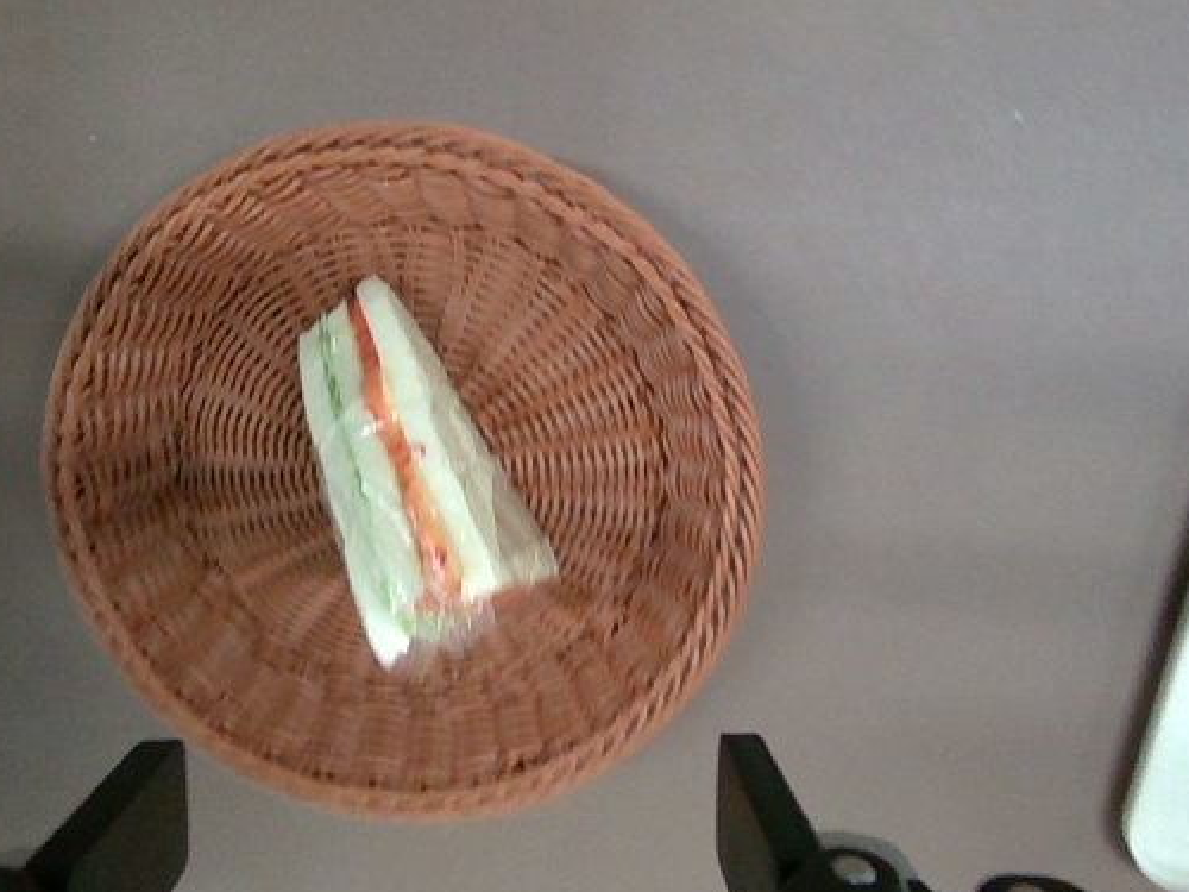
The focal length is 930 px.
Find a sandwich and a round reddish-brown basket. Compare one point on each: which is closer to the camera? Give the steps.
Sandwich: pixel (414, 484), depth ≈ 32.2 cm
Round reddish-brown basket: pixel (177, 403), depth ≈ 40.9 cm
Compare the depths: 32.2 < 40.9
Answer: sandwich
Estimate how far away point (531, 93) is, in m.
0.396
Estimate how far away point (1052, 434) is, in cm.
41.9
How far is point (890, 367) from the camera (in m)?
0.415
